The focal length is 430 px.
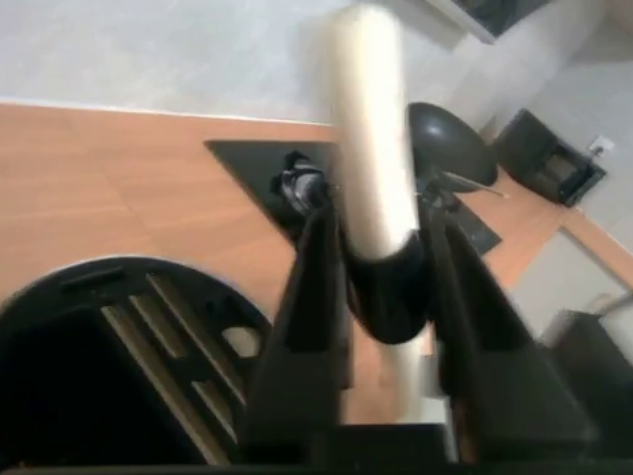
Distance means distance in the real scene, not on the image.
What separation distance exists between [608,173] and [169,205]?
1.557 metres

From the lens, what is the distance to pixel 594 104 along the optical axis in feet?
4.783

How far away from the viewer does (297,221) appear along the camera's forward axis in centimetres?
69.9

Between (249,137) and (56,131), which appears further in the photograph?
(249,137)

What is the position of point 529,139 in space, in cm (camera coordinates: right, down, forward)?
(74.5, -34.4, 142.9)

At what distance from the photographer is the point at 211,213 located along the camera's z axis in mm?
596

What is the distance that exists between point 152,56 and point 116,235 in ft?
0.980

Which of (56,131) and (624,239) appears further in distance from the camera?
(624,239)

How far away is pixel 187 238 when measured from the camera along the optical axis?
0.536 metres

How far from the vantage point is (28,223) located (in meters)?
0.429

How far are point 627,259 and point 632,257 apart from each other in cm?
3.6

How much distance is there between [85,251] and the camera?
0.442 m

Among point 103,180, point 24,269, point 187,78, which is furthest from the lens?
point 187,78

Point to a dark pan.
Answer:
[451,139]

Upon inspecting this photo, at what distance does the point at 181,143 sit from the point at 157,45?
0.138 m

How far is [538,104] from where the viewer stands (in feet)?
5.171

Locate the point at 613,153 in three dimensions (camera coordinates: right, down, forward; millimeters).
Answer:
(1076, -304, 1445)

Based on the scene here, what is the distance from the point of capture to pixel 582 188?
1.448m
